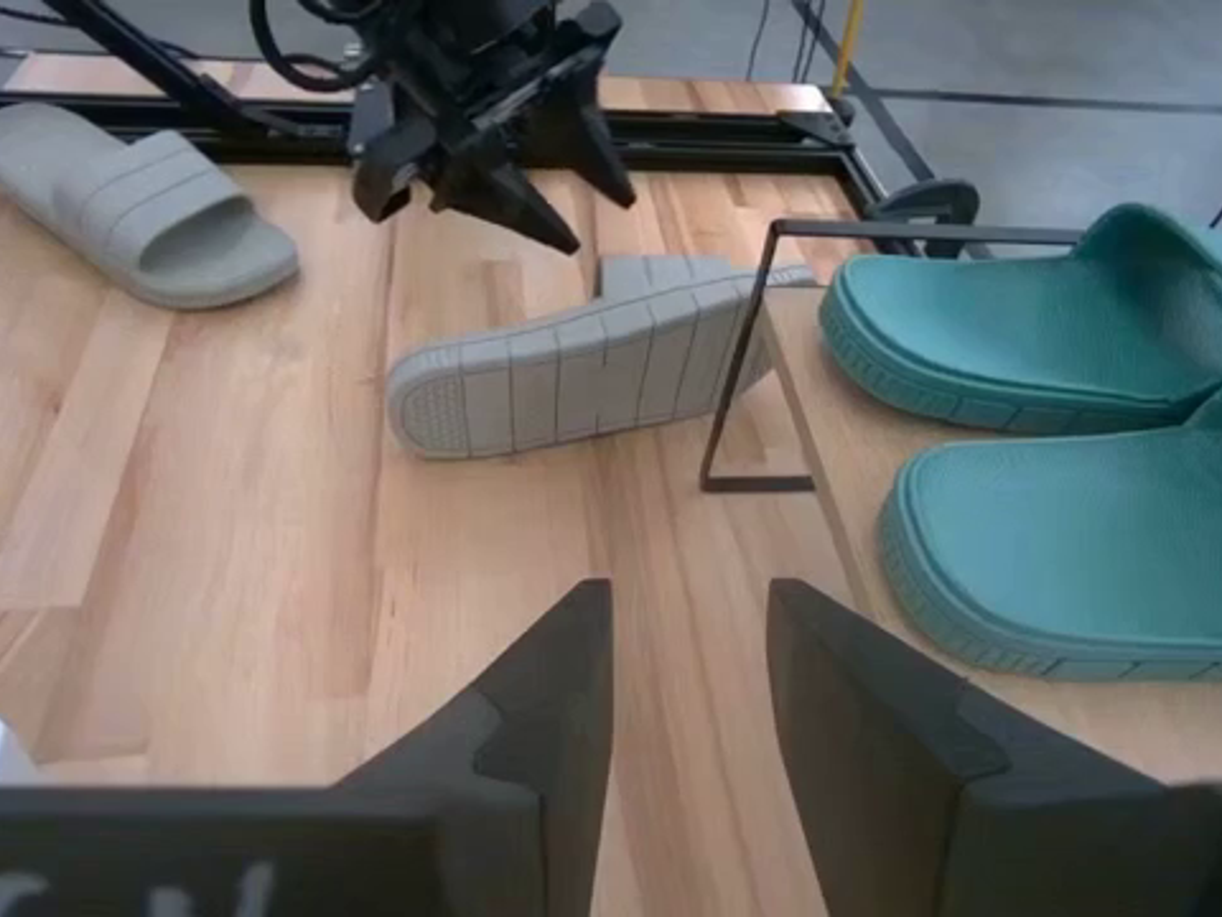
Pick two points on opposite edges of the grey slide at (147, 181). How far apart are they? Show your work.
Physical span ~ 10.6 cm
Opposite edges: (89, 258), (182, 137)
Span in pixels = sqrt((182 - 89)**2 + (258 - 137)**2) = 153 px
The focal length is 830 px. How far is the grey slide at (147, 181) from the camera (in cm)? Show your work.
Depth = focal length * physical span / span in pixels = 830 * 10.6 / 153 = 57.5 cm
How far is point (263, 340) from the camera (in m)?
0.538
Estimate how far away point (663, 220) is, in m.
0.684
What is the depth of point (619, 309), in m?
0.445
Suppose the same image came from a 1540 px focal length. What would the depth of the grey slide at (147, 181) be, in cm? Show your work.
Depth = focal length * physical span / span in pixels = 1540 * 10.6 / 153 = 106.7 cm
